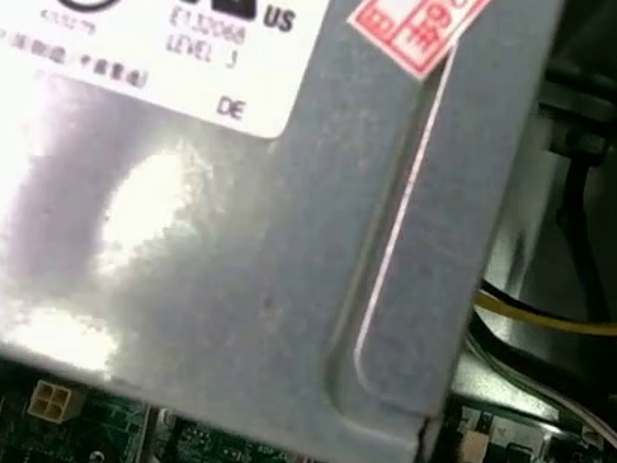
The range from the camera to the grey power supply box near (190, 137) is 4.2 centimeters.
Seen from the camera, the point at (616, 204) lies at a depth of 19.0 centimeters.
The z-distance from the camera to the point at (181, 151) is 4.2 centimeters.
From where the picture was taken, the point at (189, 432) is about 18.2 centimeters away.
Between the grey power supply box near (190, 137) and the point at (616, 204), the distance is 18.5 centimeters.
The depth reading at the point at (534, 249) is 19.0 centimeters.
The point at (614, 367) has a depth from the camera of 18.1 centimeters.
